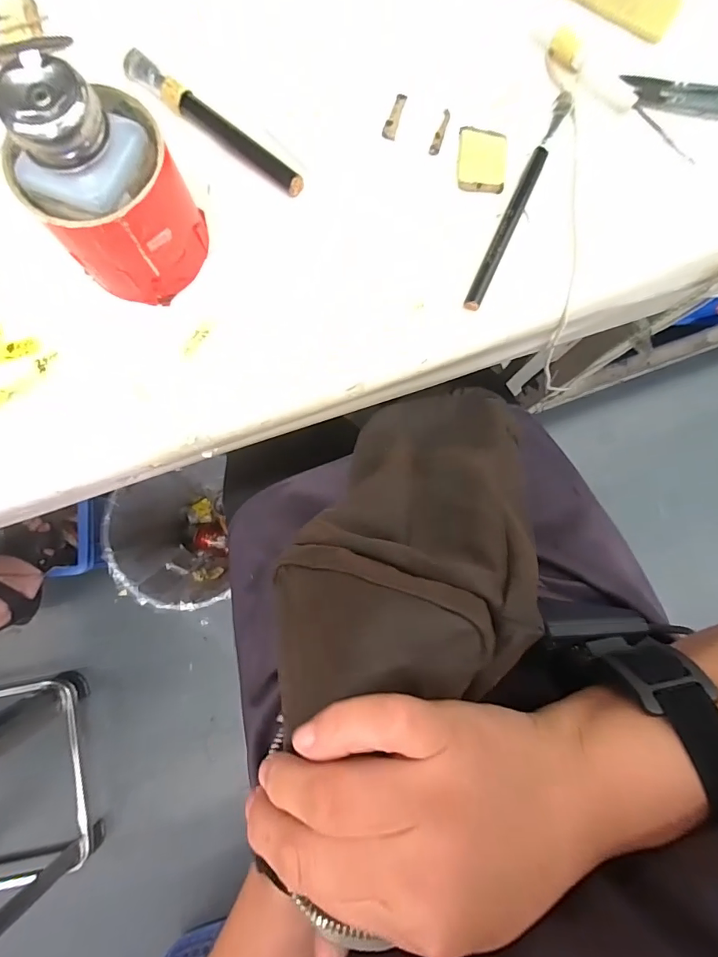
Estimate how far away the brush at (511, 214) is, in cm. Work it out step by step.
Opposite edges: (569, 92), (468, 309)
Physical size across the view: about 14.9 cm
Apparent size = sqrt((569 - 468)^2 + (309 - 92)^2) = 239 px
Focal length: about 440 px
Depth = focal length * physical size / apparent size = 440 * 14.9 / 239 = 27.4 cm
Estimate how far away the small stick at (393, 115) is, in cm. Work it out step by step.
Opposite edges: (400, 94), (387, 140)
Physical size across the view: about 3.1 cm
Apparent size = sqrt((400 - 387)^2 + (140 - 94)^2) = 48 px
Depth = focal length * physical size / apparent size = 440 * 3.1 / 48 = 28.4 cm
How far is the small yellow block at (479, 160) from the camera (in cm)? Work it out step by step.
Opposite edges: (480, 129), (480, 193)
Physical size across the view: about 4.0 cm
Apparent size = 193 - 129 = 64 px
Depth = focal length * physical size / apparent size = 440 * 4.0 / 64 = 27.5 cm
